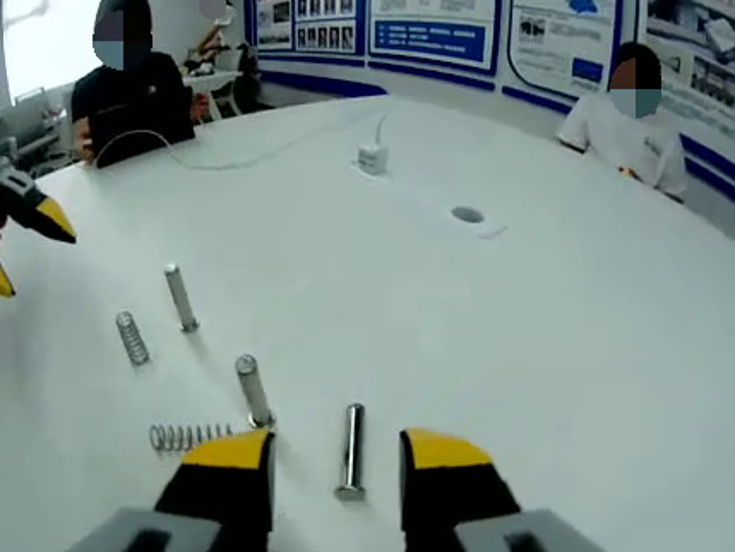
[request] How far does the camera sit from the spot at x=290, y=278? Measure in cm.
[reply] roughly 31.8cm
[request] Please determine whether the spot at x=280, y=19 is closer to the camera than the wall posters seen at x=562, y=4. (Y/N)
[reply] N
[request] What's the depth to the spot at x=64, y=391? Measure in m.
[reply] roughly 0.189m
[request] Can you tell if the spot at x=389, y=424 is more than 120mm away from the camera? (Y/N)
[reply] Y
